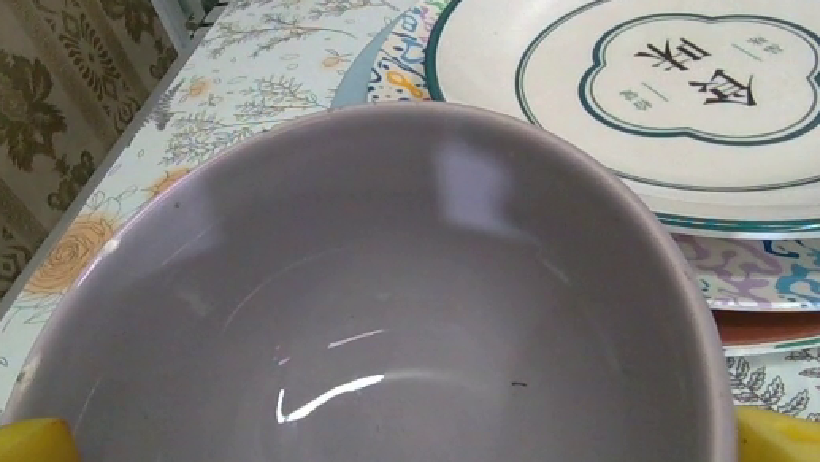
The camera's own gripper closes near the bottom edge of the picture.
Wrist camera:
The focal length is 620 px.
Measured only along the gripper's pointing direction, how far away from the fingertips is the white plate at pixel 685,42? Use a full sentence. To be level with the white plate at pixel 685,42, the gripper must still advance 18 centimetres.
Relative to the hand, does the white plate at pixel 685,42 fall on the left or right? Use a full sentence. To grasp the white plate at pixel 685,42, the jaws have to slide right.
